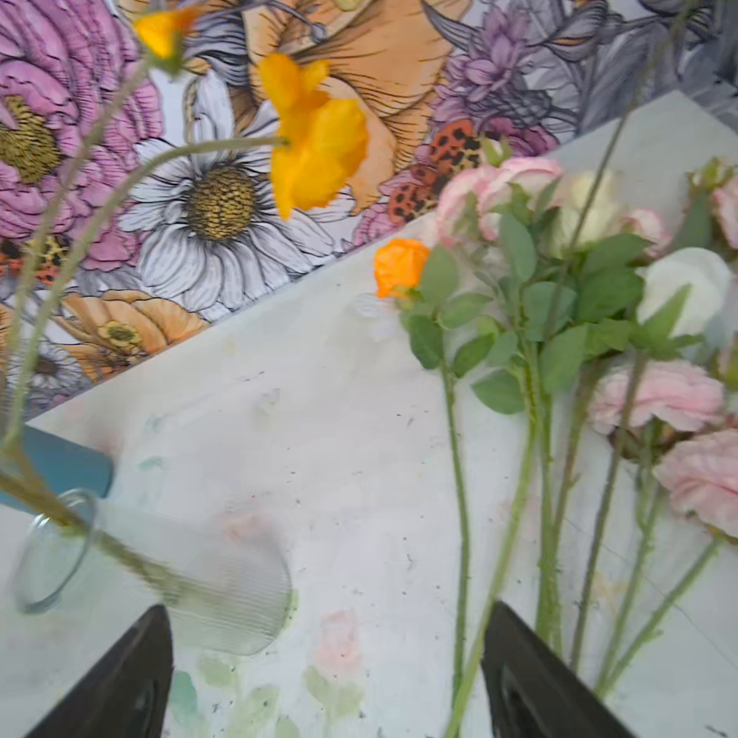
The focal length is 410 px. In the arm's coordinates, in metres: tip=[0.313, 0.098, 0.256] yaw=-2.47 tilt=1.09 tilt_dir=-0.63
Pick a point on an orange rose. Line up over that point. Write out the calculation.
Orange rose: pixel (398, 262)
Spot straight below the gripper: (497, 653)
Gap right in the picture ≈ -0.028 m
Gap up in the picture ≈ 0.336 m
Picture right, in the arm's axes = (cos(yaw), sin(yaw)) = (cos(-2.47), sin(-2.47)) = (-0.783, -0.622)
Picture up, in the arm's axes = (-sin(yaw), cos(yaw)) = (0.622, -0.783)
Move = gap right × picture right + gap up × picture up = -0.028 × (-0.783, -0.622) + 0.336 × (0.622, -0.783) = (0.231, -0.246) m
New position = tip + move = (0.313, 0.098) + (0.231, -0.246) = (0.544, -0.148) m
Length of the move = √(0.231² + (-0.246)²) = 0.337 m
Lined up before moving (within 0.02 m)? 0.337 ≥ 0.02, so no
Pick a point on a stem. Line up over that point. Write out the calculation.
Stem: pixel (641, 357)
Spot straight below the gripper: (497, 653)
Gap right in the picture ≈ 0.134 m
Gap up in the picture ≈ 0.162 m
Picture right, in the arm's axes = (cos(yaw), sin(yaw)) = (cos(-2.47), sin(-2.47)) = (-0.783, -0.622)
Picture up, in the arm's axes = (-sin(yaw), cos(yaw)) = (0.622, -0.783)
Move = gap right × picture right + gap up × picture up = 0.134 × (-0.783, -0.622) + 0.162 × (0.622, -0.783) = (-0.004, -0.210) m
New position = tip + move = (0.313, 0.098) + (-0.004, -0.210) = (0.309, -0.112) m
Length of the move = √((-0.004)² + (-0.210)²) = 0.210 m
Lined up before moving (within 0.02 m)? 0.210 ≥ 0.02, so no
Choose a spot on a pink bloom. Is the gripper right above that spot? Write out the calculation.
Pink bloom: pixel (735, 478)
Spot straight below the gripper: (497, 653)
Gap right in the picture ≈ 0.148 m
Gap up in the picture ≈ 0.075 m
Picture right, in the arm's axes = (cos(yaw), sin(yaw)) = (cos(-2.47), sin(-2.47)) = (-0.783, -0.622)
Picture up, in the arm's axes = (-sin(yaw), cos(yaw)) = (0.622, -0.783)
Move = gap right × picture right + gap up × picture up = 0.148 × (-0.783, -0.622) + 0.075 × (0.622, -0.783) = (-0.069, -0.151) m
New position = tip + move = (0.313, 0.098) + (-0.069, -0.151) = (0.244, -0.053) m
Length of the move = √((-0.069)² + (-0.151)²) = 0.166 m
Lined up (within 0.02 m)? 0.166 ≥ 0.02, so no
